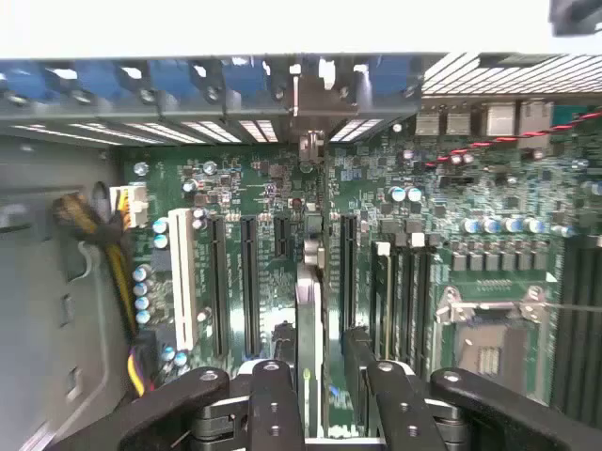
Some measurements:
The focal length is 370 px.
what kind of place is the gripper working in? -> inside an open computer case
I want to know how far the green motherboard at <489, 215> is from the camera. -> Around 9.1 inches.
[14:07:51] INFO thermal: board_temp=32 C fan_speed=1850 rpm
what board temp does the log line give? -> 32 C
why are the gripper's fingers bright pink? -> they aren't pink, they're black
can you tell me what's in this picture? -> a black gripper reaches into an open metal computer case, over a green circuit board with slots, capacitors and a few cables.
